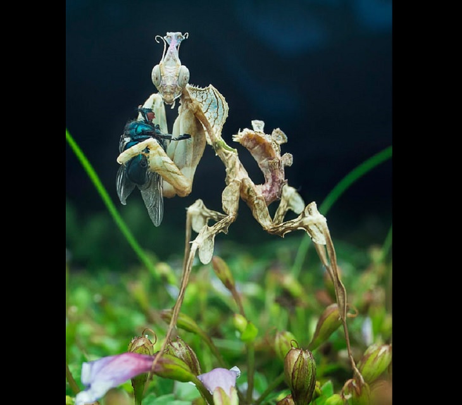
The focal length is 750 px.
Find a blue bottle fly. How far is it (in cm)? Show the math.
Location: (141, 165)
Edges: (141, 107), (156, 226)
Apparent size = √((156 - 141)² + (226 - 107)²) = 120 px
Real size ≈ 1.2 cm
Distance = focal length · real size / apparent size = 750 · 1.2 / 120 = 7.5 cm
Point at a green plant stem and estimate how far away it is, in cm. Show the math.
Location: (110, 204)
Edges: (66, 128), (158, 279)
Apparent size = √((158 - 66)² + (279 - 128)²) = 177 px
Real size ≈ 2.0 cm
Distance = focal length · real size / apparent size = 750 · 2.0 / 177 = 8.5 cm
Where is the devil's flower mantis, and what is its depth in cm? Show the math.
Location: (238, 181)
Edges: (152, 70), (360, 379)
Apparent size = √((360 - 152)² + (379 - 70)²) = 372 px
Real size ≈ 3.8 cm
Distance = focal length · real size / apparent size = 750 · 3.8 / 372 = 7.7 cm
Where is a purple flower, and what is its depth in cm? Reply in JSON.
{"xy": [220, 379], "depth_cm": 7.1}
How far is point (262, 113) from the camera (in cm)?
9.9
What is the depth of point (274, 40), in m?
0.090
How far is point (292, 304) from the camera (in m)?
0.108
